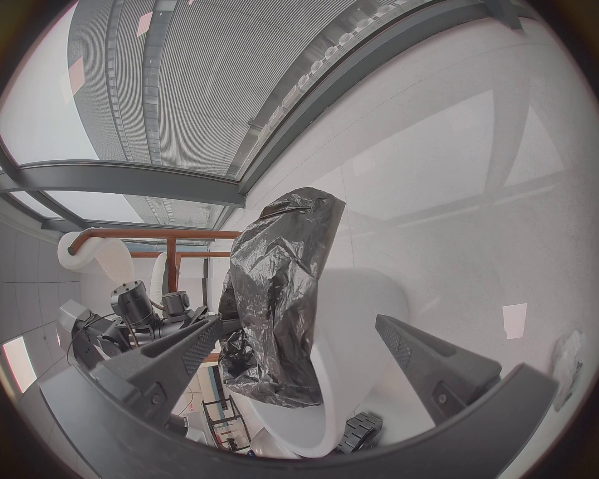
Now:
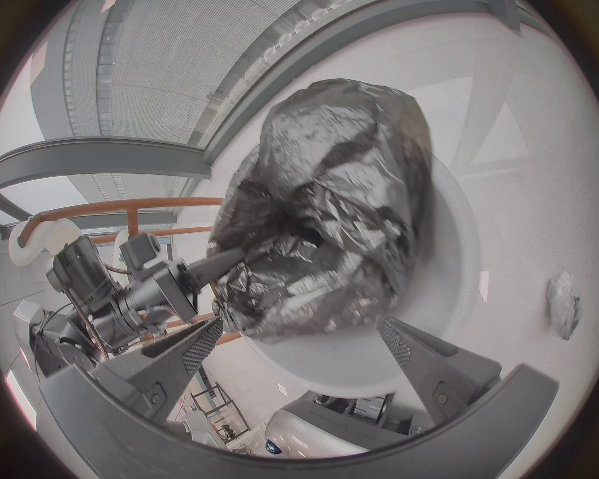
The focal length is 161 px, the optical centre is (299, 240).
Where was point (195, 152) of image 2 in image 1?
[232, 183]
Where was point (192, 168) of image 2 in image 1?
[228, 198]
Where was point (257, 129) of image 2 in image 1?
[282, 169]
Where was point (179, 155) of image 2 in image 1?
[217, 185]
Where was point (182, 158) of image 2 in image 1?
[220, 188]
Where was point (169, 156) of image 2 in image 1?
[209, 186]
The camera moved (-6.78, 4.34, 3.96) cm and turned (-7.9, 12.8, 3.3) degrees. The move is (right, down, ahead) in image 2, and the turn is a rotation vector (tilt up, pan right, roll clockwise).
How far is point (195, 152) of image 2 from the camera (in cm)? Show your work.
Match in image 1: (232, 183)
Lens distortion: too large to triangulate
Depth by eye ≈ 77.7 cm
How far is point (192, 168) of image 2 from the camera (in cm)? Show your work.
Match in image 1: (228, 198)
Lens distortion: too large to triangulate
Depth by eye ≈ 77.7 cm
